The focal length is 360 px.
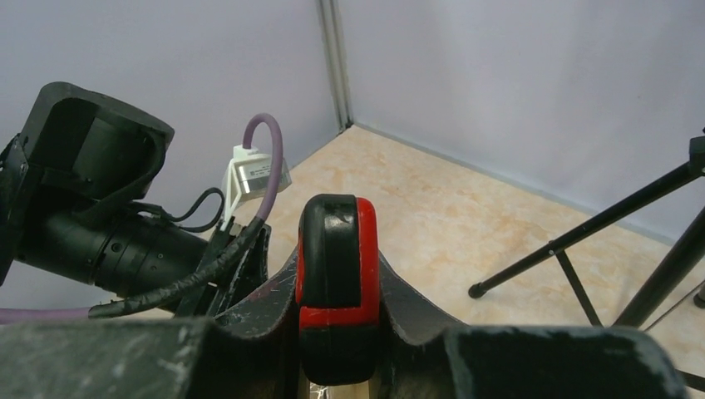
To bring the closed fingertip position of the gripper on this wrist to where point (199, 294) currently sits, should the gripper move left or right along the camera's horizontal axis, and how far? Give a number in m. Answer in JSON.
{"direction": "left", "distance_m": 0.094}

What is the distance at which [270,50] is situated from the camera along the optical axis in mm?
672

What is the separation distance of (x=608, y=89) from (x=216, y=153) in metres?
0.64

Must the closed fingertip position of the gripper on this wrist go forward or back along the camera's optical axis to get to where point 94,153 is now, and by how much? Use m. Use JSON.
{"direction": "forward", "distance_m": 0.064}

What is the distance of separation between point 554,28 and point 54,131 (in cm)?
56.6

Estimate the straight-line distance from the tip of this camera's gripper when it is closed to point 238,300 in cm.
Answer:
12.1

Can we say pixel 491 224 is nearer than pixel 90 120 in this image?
No

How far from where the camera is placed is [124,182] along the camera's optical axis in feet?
0.75

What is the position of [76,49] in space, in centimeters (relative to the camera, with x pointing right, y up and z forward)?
(-35.8, 19.7, 45.9)

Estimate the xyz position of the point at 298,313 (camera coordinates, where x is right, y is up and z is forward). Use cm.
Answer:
(-1.3, -2.6, 8.4)

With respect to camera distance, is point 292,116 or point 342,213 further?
point 292,116

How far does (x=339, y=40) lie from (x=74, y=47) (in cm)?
46.7

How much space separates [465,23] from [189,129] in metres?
0.49

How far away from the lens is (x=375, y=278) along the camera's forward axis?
82 mm

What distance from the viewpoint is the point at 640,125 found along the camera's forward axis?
0.49 metres

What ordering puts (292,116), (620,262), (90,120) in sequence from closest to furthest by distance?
(90,120) → (620,262) → (292,116)

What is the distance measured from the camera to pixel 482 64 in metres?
0.59

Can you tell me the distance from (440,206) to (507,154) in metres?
0.16

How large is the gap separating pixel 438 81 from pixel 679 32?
333 mm

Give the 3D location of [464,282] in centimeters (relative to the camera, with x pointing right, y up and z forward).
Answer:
(15.9, -11.5, 51.3)

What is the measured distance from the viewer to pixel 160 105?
564 millimetres

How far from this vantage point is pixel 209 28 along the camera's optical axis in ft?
1.88

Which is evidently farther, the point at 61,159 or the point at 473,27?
the point at 473,27

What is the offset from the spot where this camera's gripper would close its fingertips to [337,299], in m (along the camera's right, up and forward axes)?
(0.001, -0.001, -0.070)

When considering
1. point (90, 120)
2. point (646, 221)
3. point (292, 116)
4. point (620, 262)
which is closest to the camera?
point (90, 120)

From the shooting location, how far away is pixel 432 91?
68.3 centimetres

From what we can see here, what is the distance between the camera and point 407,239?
0.58 meters
